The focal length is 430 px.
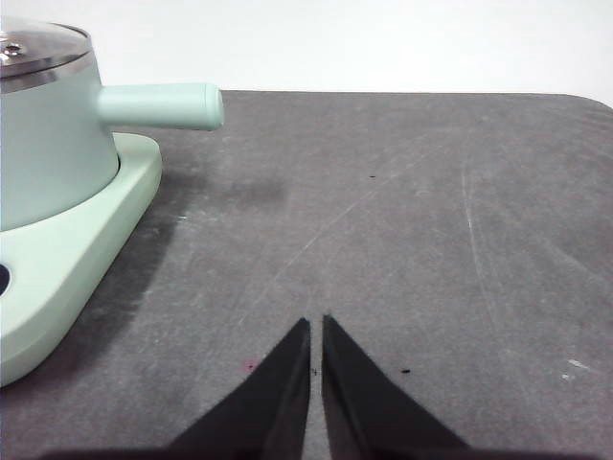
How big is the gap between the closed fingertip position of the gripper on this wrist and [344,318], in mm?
162

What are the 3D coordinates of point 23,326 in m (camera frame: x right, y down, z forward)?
(-0.138, 0.046, 0.205)

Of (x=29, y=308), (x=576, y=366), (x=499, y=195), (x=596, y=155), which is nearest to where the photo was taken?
(x=29, y=308)

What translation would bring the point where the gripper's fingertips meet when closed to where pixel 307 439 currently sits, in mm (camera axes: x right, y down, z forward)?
(-4, 75, 92)

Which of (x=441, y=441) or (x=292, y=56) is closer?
(x=441, y=441)

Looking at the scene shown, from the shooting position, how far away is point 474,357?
256mm

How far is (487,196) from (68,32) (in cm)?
37.0

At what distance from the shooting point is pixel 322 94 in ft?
2.216

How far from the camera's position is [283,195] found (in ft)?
1.351

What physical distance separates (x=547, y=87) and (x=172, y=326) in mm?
676

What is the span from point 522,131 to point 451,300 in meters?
0.356

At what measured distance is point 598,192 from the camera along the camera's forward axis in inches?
16.75

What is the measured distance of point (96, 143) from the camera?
0.965 ft

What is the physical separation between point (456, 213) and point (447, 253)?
64mm

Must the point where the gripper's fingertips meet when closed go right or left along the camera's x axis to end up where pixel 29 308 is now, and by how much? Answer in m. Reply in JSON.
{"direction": "left", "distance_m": 0.140}

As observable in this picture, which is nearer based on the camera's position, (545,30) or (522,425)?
(522,425)

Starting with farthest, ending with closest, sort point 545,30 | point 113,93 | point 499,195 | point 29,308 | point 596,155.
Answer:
point 545,30 > point 596,155 > point 499,195 > point 113,93 > point 29,308

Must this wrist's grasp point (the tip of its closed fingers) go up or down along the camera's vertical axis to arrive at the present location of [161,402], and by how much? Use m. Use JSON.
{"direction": "down", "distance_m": 0.062}

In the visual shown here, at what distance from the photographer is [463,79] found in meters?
0.679

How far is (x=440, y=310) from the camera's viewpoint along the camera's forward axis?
0.288 meters

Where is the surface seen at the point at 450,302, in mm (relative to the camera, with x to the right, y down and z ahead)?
(93, 50, 295)

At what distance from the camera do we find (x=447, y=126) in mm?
568

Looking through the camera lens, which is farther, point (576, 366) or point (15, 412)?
point (576, 366)

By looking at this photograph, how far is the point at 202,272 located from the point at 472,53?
0.556 meters

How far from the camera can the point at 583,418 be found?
22.5cm

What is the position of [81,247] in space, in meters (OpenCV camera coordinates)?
(-0.134, 0.011, 0.251)

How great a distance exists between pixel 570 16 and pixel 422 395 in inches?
25.28
